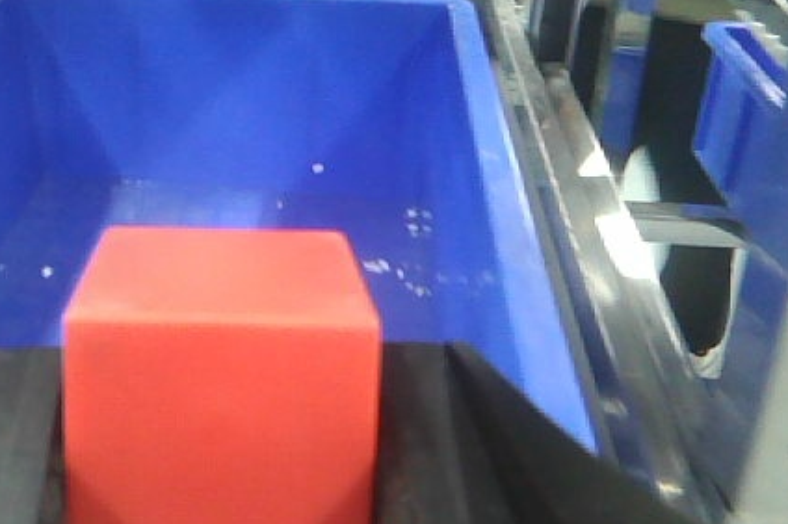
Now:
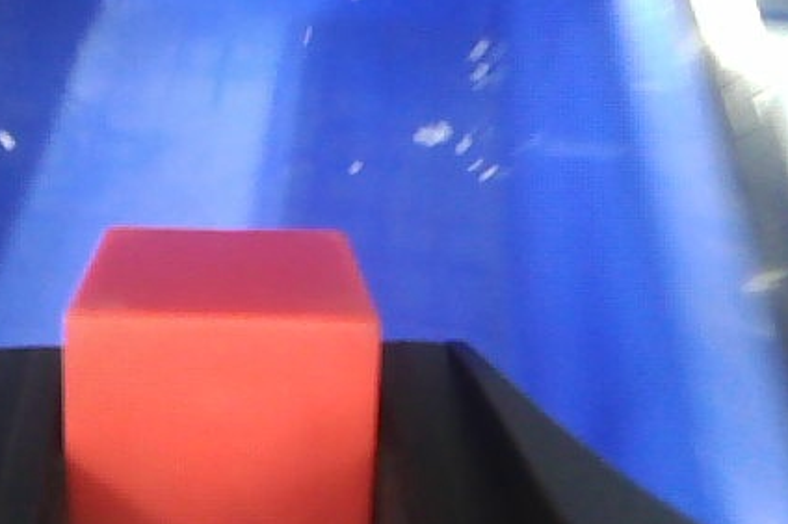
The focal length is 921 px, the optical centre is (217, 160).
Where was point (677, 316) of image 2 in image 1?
[498, 269]
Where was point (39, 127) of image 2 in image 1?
[72, 262]
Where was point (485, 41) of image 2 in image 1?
[414, 208]
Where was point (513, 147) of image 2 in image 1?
[434, 278]
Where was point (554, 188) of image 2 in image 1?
[456, 270]
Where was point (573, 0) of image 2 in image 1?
[456, 140]
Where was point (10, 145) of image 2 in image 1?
[50, 274]
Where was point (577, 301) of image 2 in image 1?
[466, 327]
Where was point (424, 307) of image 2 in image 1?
hidden
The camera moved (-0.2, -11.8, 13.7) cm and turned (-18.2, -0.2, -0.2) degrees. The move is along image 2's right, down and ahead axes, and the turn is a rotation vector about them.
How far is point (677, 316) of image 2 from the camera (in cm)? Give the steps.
Match in image 1: (498, 269)
Lens distortion: small
Corrected for the turn = (498, 269) rotated by (18.2, 0.2, 0.2) degrees = (505, -26)
Shift in y = -26 − 316 = -342 px
Pixels from centre = -26 − 160 = -186 px
Depth = (focal length × move down − pixels from centre × move ahead) ÷ shift = (921 × (-11.8) − (-186) × 13.7) ÷ (-342) = (-10867.8 − (-2548.2)) ÷ (-342) = -8319.6 ÷ (-342) = 24.3 cm
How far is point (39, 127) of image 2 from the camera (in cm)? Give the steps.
Match in image 1: (72, 262)
Lens distortion: small
Corrected for the turn = (72, 262) rotated by (18.2, 0.2, 0.2) degrees = (73, -34)
Shift in y = -34 − 127 = -161 px
Pixels from centre = -34 − 160 = -194 px
Depth = (focal length × move down − pixels from centre × move ahead) ÷ shift = (921 × (-11.8) − (-194) × 13.7) ÷ (-161) = (-10867.8 − (-2657.8)) ÷ (-161) = -8210 ÷ (-161) = 51.0 cm
